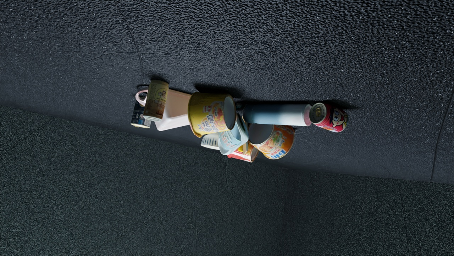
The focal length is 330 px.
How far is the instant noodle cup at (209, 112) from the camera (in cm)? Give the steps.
Opposite edges: (187, 114), (236, 114)
Real size ~ 14.8 cm
Size in pixels = 236 - 187 = 49 px
Depth = focal length * real size / size in pixels = 330 * 14.8 / 49 = 99.7 cm
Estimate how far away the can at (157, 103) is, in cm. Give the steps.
Opposite edges: (160, 80), (151, 120)
Real size ~ 12.3 cm
Size in pixels = sqrt((160 - 151)**2 + (120 - 80)**2) = 41 px
Depth = focal length * real size / size in pixels = 330 * 12.3 / 41 = 99.0 cm
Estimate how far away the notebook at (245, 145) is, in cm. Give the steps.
Opposite edges: (243, 118), (244, 154)
Real size ~ 13.3 cm
Size in pixels = sqrt((244 - 243)**2 + (154 - 118)**2) = 36 px
Depth = focal length * real size / size in pixels = 330 * 13.3 / 36 = 121.9 cm
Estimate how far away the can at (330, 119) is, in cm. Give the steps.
Opposite edges: (310, 110), (347, 124)
Real size ~ 11.0 cm
Size in pixels = sqrt((347 - 310)**2 + (124 - 110)**2) = 40 px
Depth = focal length * real size / size in pixels = 330 * 11.0 / 40 = 90.8 cm
